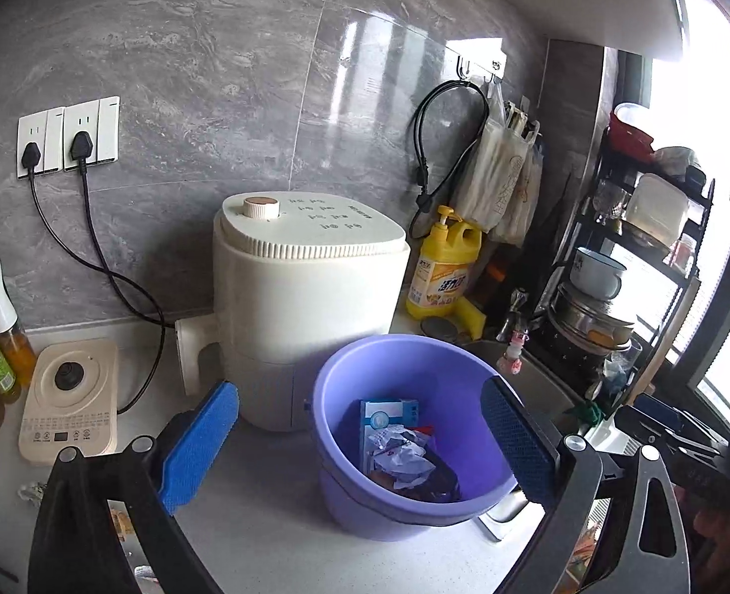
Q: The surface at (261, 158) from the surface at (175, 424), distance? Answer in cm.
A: 40.1 centimeters
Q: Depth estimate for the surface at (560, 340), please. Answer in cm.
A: 56.3 centimeters
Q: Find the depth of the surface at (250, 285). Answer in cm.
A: 24.5 centimeters
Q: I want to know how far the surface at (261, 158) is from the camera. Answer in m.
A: 0.386 meters
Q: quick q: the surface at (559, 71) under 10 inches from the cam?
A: nope
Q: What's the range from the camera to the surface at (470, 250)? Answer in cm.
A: 60.4 centimeters
